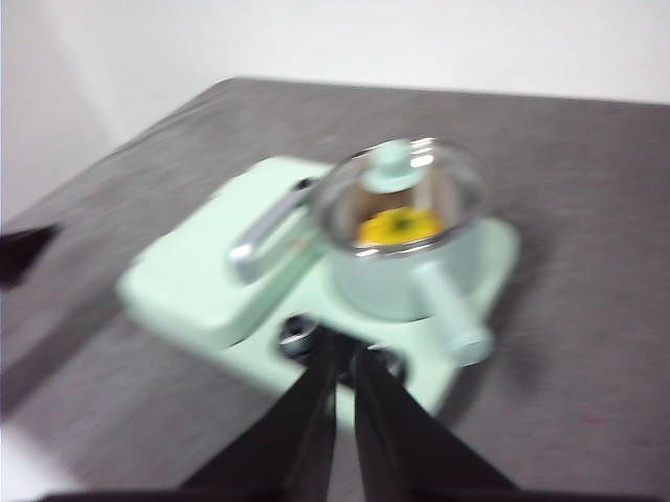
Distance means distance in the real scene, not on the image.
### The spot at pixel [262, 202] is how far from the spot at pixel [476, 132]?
37.7 centimeters.

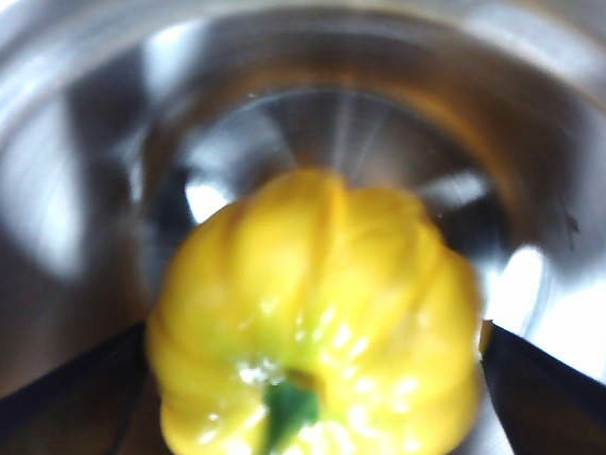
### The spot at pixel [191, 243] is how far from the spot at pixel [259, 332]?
2.5 centimeters.

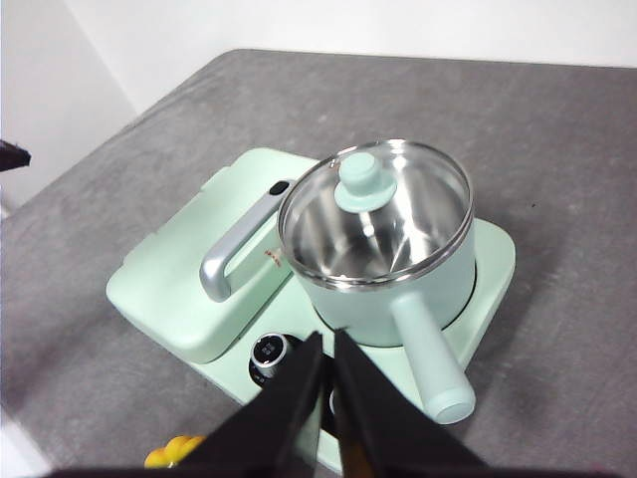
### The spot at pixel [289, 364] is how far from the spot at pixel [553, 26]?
70.8 centimeters.

